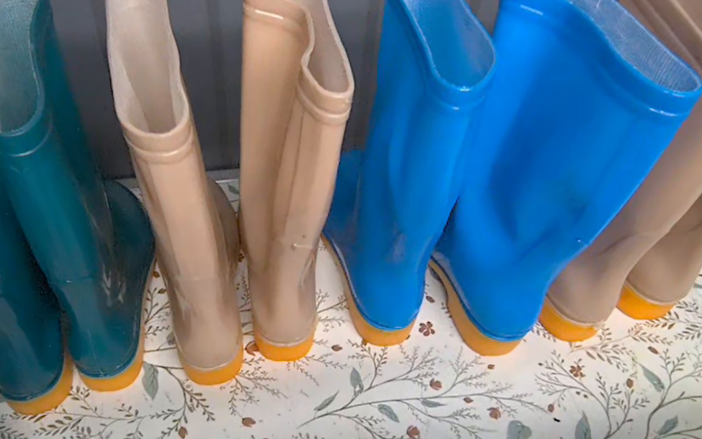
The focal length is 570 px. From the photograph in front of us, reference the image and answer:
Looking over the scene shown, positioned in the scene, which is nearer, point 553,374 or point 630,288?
point 553,374

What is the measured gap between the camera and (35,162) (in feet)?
0.97

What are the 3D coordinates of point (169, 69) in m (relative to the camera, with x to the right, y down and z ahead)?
(-0.105, -0.078, 0.336)

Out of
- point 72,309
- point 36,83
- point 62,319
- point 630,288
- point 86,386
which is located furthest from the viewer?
point 630,288

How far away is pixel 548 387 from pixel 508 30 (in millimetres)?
287

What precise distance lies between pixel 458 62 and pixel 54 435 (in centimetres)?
40.8

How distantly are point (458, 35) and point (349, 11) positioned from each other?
29.7 centimetres

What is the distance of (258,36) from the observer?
1.382 feet

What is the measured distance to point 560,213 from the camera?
17.26 inches

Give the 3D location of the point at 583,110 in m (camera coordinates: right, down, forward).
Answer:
(0.148, -0.061, 0.405)

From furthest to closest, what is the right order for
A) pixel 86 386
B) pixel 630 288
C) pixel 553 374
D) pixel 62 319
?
pixel 630 288
pixel 553 374
pixel 86 386
pixel 62 319

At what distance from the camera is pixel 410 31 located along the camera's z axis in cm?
39.0

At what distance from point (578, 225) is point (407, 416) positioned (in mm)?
200

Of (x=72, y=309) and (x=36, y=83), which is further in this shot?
(x=72, y=309)

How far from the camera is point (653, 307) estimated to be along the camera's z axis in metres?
0.58

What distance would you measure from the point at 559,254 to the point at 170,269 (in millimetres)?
290

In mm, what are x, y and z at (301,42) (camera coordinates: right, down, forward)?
(-36, -108, 412)

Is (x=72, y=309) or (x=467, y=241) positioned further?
(x=467, y=241)

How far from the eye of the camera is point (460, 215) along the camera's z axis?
20.29 inches

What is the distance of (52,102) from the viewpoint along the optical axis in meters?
0.33

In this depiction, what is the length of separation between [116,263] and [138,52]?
16.6cm

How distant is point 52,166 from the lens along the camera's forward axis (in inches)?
12.09

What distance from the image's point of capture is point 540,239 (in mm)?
460
